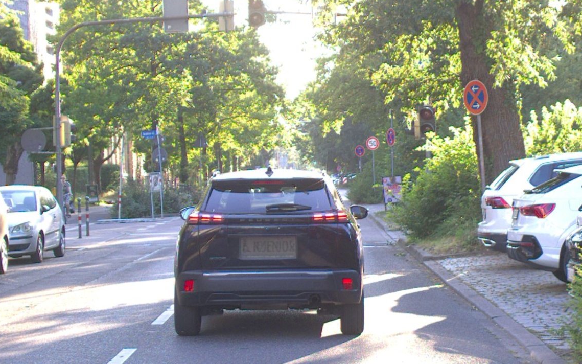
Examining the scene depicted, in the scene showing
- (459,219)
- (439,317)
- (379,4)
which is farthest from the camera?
(459,219)

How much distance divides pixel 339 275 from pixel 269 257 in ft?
2.08

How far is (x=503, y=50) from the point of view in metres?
26.0

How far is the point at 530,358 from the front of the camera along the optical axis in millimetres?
14768

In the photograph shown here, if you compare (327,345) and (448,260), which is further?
(448,260)

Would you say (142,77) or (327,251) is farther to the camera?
(142,77)

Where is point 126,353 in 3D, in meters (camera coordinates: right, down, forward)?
(-1.38, 1.43, 14.82)

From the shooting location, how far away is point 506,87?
30.5 metres

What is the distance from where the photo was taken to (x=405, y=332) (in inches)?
653

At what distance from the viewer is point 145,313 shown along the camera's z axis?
62.6 ft

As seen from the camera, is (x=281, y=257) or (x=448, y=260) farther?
(x=448, y=260)

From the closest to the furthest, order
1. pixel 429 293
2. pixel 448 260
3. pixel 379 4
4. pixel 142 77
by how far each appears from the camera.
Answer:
pixel 429 293, pixel 379 4, pixel 448 260, pixel 142 77

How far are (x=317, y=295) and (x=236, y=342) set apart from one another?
0.98 meters

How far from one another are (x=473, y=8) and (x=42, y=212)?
9164 mm

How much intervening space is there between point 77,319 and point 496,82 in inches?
526

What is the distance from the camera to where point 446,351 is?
48.8 ft

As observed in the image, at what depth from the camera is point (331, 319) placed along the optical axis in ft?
51.9

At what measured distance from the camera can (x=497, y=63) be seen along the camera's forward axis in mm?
30280

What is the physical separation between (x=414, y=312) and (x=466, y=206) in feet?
52.9

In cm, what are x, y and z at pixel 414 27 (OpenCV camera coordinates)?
(191, -238, 2718)

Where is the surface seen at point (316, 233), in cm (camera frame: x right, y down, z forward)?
(22, 45, 1537)

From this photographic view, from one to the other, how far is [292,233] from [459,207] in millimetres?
20270

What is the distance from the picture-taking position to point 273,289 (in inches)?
600
